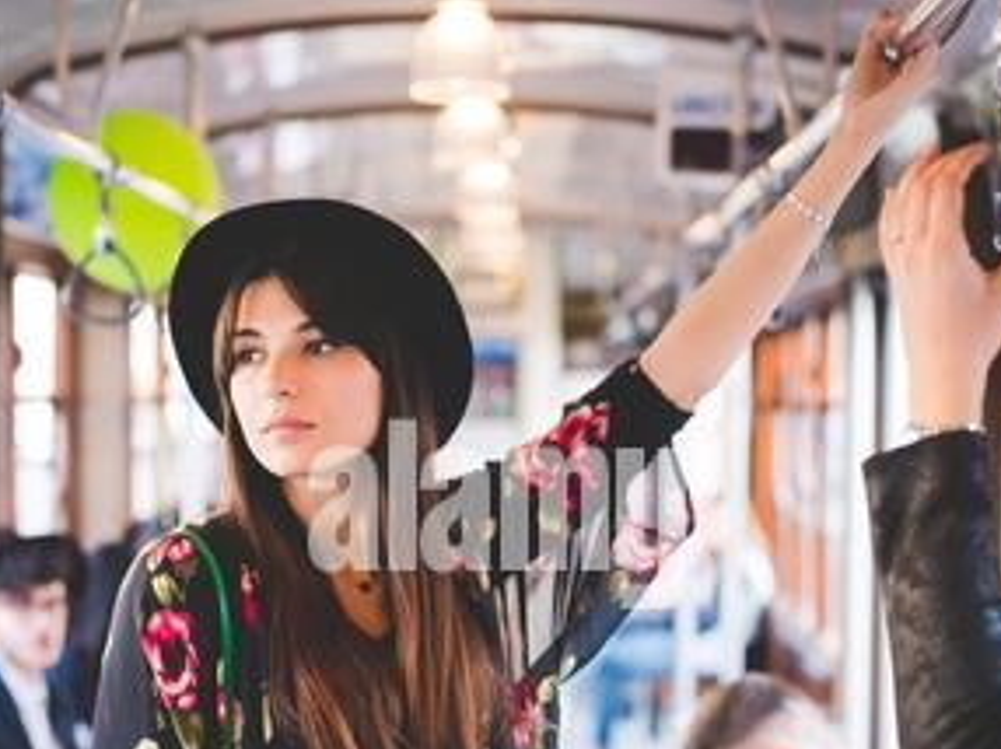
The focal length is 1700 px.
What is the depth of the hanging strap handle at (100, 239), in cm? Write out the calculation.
Endpoints: (93, 172), (141, 311)
True size ~ 22.8 cm
Size in pixels = sqrt((141 - 93)**2 + (311 - 172)**2) = 147 px
Distance from the camera = focal length * true size / size in pixels = 1700 * 22.8 / 147 = 263.7 cm
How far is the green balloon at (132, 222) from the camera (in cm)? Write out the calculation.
Endpoints: (183, 124), (85, 274)
True size ~ 29.9 cm
Size in pixels = sqrt((183 - 85)**2 + (274 - 124)**2) = 179 px
Distance from the camera = focal length * true size / size in pixels = 1700 * 29.9 / 179 = 284.0 cm
